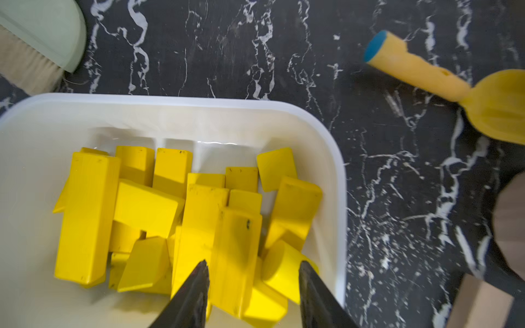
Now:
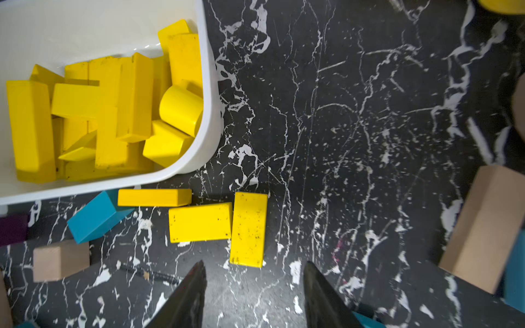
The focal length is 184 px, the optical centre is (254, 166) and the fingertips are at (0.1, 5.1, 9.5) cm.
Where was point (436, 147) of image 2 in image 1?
[429, 253]
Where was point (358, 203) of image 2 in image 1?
[360, 308]
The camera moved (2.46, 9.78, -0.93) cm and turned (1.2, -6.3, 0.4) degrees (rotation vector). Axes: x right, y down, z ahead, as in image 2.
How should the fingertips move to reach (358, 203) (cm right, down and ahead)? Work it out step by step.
In image 1: (360, 308)
Lens distortion: small
Corrected for the turn = (360, 308) rotated by (-1.2, 6.3, -0.4) degrees = (392, 324)
Shift in y = 324 - 203 = 121 px
Pixels from centre = 324 - 166 = 158 px
Depth = (focal length * move down - pixels from centre * move ahead) / shift = (184 * 9.78 - 158 * (-0.93)) / 121 = (1799.52 - (-146.94)) / 121 = 1946.46 / 121 = 16.1 cm
Right of the camera: about 9.1 cm
Down from the camera: about 3.0 cm
From the fingertips = (right, down, depth) - fingertips = (9.1, 3.0, 16.1) - (0.1, 5.1, 9.5) = (9.0, -2.1, 6.6) cm
Between the fingers? no
